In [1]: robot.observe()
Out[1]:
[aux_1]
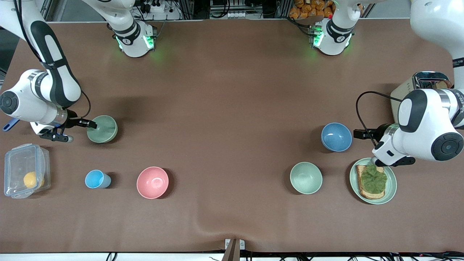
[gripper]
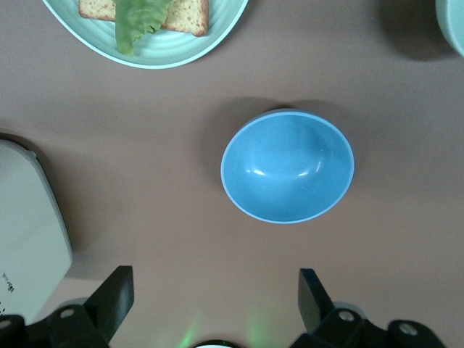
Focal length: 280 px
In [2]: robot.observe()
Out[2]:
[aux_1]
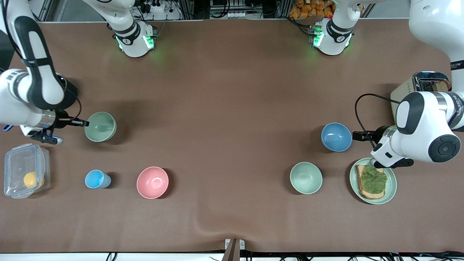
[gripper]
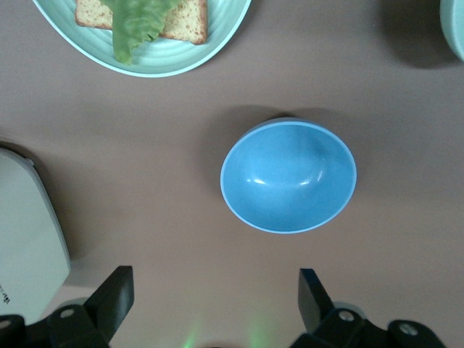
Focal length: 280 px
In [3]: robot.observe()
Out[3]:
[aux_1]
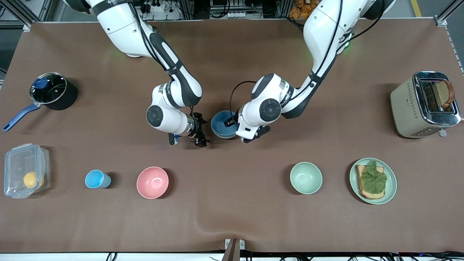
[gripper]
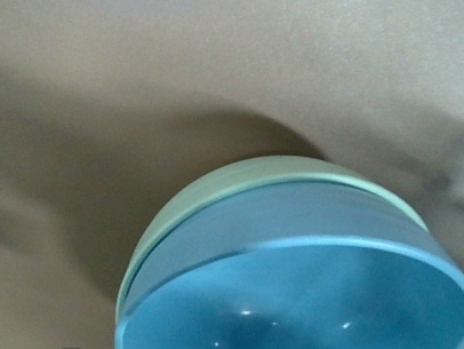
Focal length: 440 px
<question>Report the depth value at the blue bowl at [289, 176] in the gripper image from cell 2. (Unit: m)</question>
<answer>0.332</answer>
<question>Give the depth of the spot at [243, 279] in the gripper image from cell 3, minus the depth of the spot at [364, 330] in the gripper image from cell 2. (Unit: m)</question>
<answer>0.129</answer>
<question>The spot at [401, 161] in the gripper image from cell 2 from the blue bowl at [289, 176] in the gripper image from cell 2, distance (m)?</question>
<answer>0.129</answer>
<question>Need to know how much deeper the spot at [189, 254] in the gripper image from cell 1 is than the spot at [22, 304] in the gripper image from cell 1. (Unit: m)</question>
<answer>0.104</answer>
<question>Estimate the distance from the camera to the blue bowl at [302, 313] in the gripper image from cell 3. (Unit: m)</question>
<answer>0.236</answer>
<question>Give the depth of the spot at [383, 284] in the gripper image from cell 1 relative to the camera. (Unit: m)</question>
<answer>0.459</answer>
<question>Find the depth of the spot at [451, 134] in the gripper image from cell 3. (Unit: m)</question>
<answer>0.217</answer>
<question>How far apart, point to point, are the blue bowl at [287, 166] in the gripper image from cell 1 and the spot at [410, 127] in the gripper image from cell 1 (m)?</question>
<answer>0.140</answer>
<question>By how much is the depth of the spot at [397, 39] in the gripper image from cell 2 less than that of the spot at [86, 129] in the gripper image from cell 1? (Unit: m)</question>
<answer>0.087</answer>
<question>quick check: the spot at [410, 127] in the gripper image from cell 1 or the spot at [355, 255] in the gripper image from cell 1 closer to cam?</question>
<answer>spot at [410, 127] in the gripper image from cell 1</answer>
